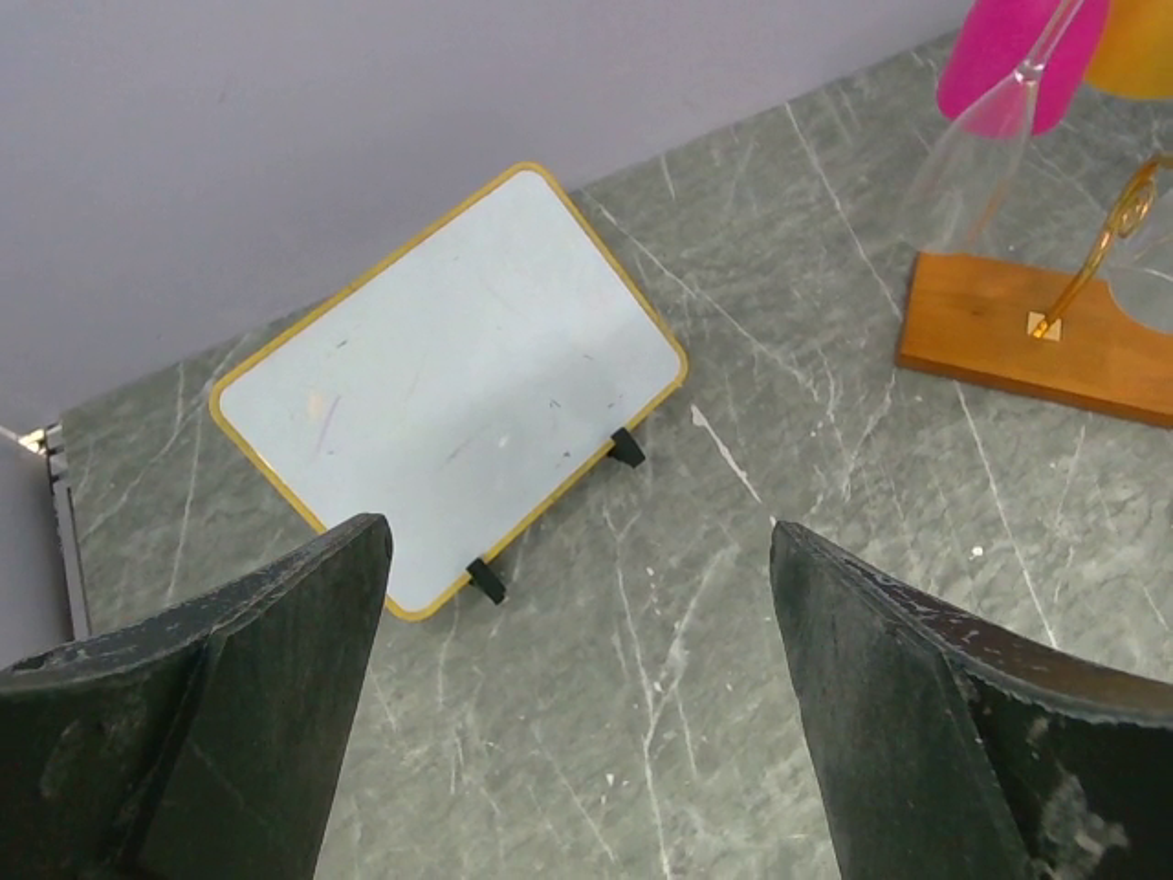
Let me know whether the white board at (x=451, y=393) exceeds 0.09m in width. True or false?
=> True
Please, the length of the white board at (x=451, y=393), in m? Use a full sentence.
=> The length of the white board at (x=451, y=393) is about 0.296m.
